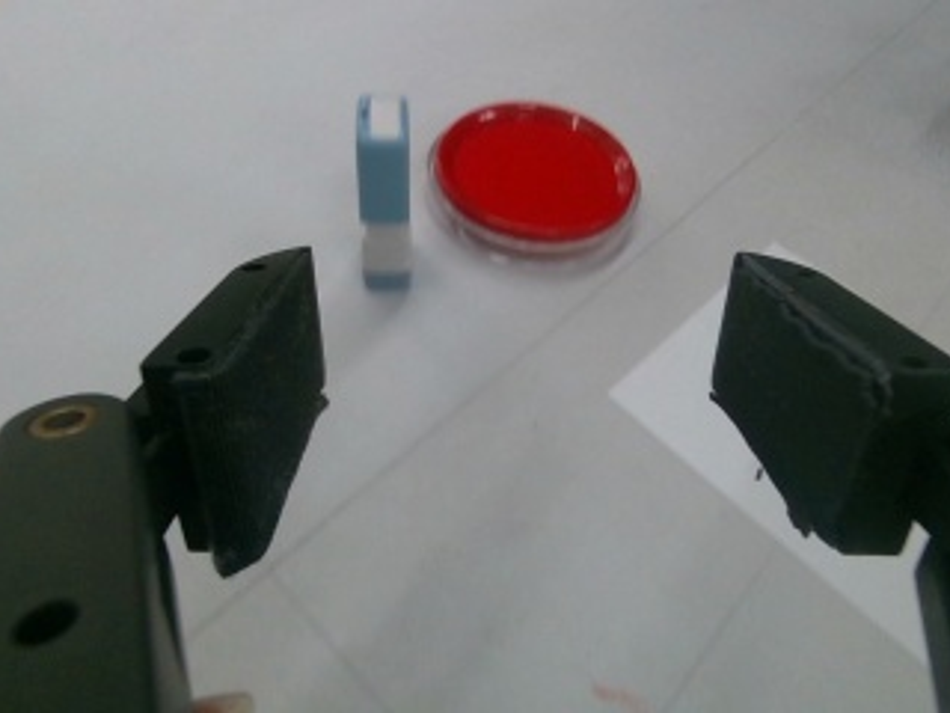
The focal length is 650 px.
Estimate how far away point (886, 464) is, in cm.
7.6
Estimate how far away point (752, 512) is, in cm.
18.4
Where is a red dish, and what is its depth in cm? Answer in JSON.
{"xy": [532, 176], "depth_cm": 23.8}
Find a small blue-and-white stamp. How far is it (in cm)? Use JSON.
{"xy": [387, 185], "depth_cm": 18.4}
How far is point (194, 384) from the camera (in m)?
0.073
